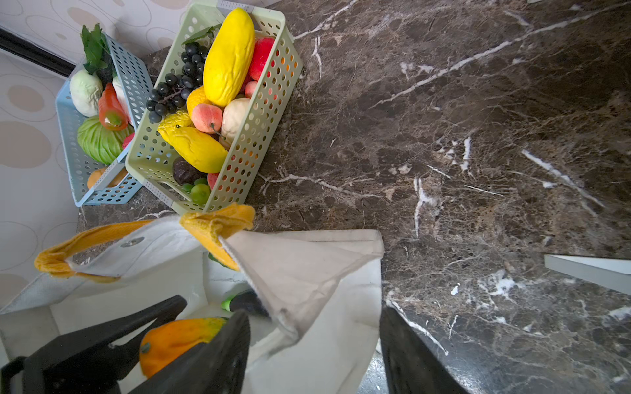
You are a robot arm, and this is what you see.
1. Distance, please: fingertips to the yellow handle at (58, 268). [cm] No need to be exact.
around 21 cm
